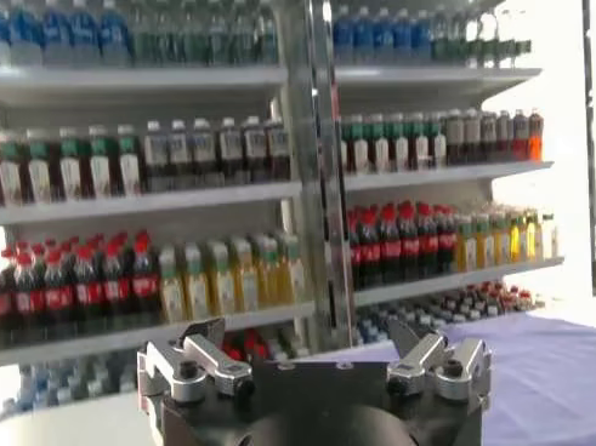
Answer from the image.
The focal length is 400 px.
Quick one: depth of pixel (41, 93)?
Maybe 108.8 centimeters.
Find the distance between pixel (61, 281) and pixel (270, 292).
55.5 centimeters or so.
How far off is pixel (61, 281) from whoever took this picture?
Somewhere near 99.2 centimeters.
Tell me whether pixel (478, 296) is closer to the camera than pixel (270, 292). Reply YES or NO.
NO.
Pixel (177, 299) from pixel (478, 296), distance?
Just about 110.1 centimeters.
